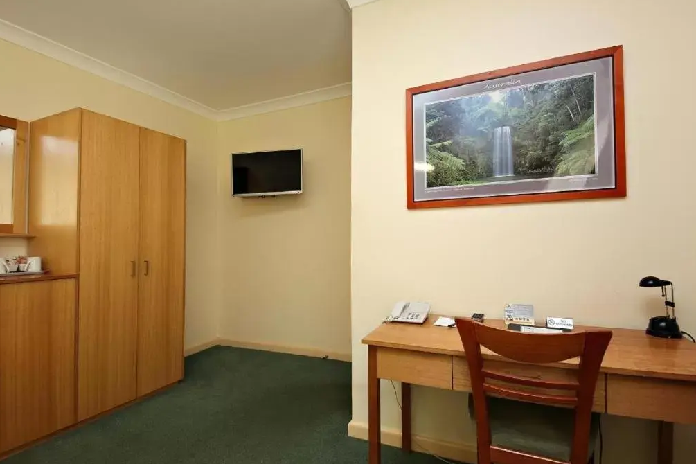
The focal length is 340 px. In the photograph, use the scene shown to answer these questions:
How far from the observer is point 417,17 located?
6.72 ft

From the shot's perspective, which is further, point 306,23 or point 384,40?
point 306,23

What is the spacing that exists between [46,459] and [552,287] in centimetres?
294

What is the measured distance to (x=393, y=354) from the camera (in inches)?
59.3

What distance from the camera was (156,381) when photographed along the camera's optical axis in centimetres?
280

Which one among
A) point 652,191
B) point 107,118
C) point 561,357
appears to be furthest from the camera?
point 107,118

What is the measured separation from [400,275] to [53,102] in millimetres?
3038

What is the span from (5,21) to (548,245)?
3.83 m

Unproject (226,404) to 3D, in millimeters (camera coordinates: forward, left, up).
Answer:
(2615, 926, -1308)

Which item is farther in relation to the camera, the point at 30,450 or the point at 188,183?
the point at 188,183

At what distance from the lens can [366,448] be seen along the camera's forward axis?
2.03 metres

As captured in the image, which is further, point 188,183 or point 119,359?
point 188,183

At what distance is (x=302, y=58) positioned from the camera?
9.92ft

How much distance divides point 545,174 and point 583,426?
3.76 ft

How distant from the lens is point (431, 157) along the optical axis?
201 cm

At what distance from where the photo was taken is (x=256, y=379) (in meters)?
3.10

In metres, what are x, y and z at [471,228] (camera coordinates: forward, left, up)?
(1.91, -0.69, 0.02)

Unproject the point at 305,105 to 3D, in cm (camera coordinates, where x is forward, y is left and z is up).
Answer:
(381, 48, 140)

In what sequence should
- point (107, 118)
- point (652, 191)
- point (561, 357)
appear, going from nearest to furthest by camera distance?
point (561, 357)
point (652, 191)
point (107, 118)

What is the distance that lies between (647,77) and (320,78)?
2594 millimetres

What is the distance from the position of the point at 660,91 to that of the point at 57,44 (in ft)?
13.1

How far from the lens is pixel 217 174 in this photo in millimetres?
4257

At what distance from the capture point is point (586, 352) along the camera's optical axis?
3.57ft
